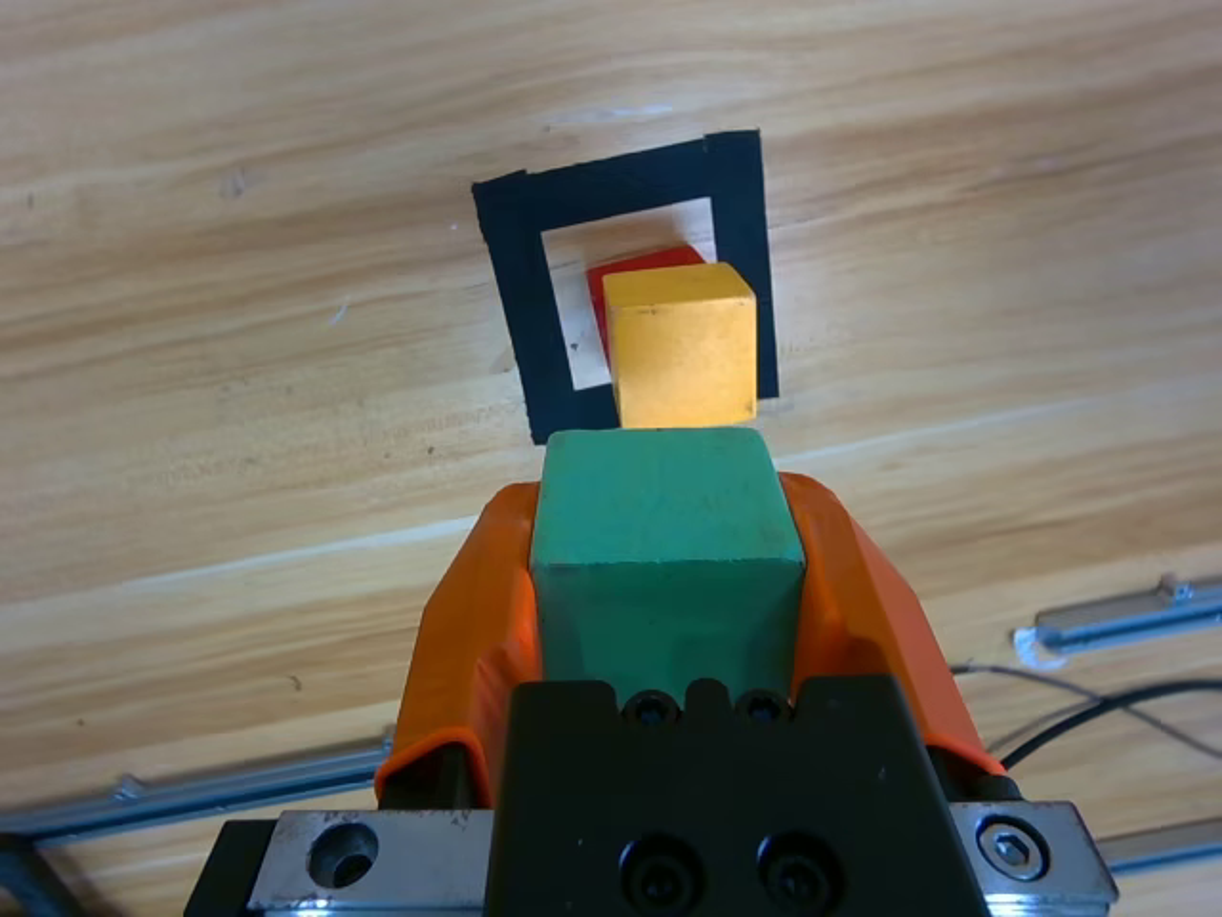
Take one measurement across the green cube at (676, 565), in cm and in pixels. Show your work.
Real size ≈ 4.0 cm
Endpoints: (533, 568), (804, 563)
Size in the image = sqrt((804 - 533)^2 + (568 - 563)^2) = 271 px
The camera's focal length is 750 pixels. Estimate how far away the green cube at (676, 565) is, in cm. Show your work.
Depth = focal length * real size / size in the image = 750 * 4.0 / 271 = 11.1 cm
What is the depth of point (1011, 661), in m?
0.383
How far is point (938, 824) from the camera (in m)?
0.066
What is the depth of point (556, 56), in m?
0.246
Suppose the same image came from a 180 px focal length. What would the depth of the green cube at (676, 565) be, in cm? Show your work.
Depth = focal length * real size / size in the image = 180 * 4.0 / 271 = 2.7 cm
